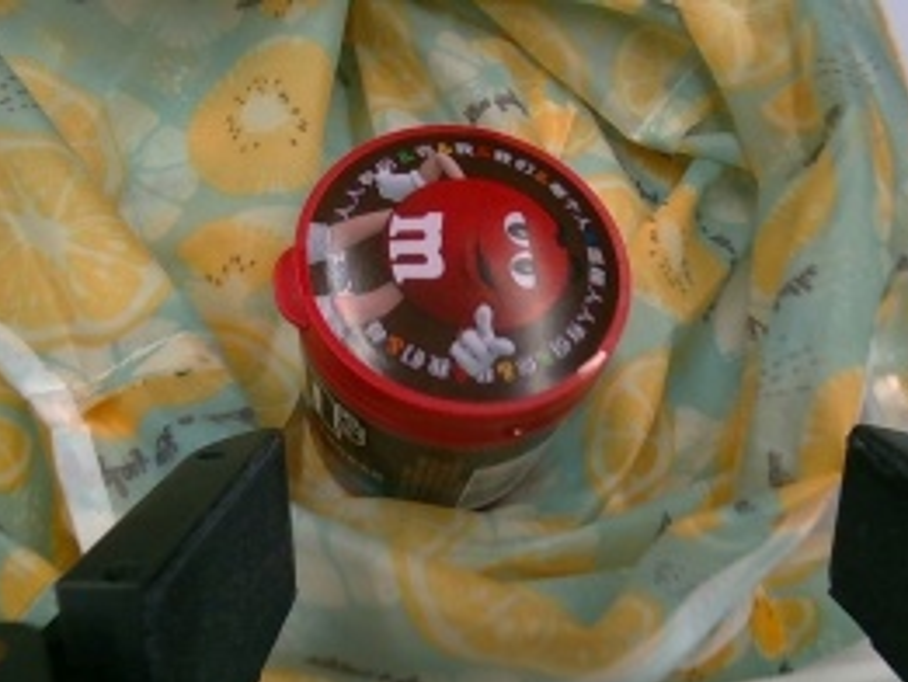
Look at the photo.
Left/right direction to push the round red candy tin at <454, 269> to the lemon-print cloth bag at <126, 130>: left.
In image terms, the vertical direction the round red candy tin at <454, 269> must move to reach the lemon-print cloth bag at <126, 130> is up.
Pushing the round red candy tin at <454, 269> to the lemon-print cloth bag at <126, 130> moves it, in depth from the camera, farther
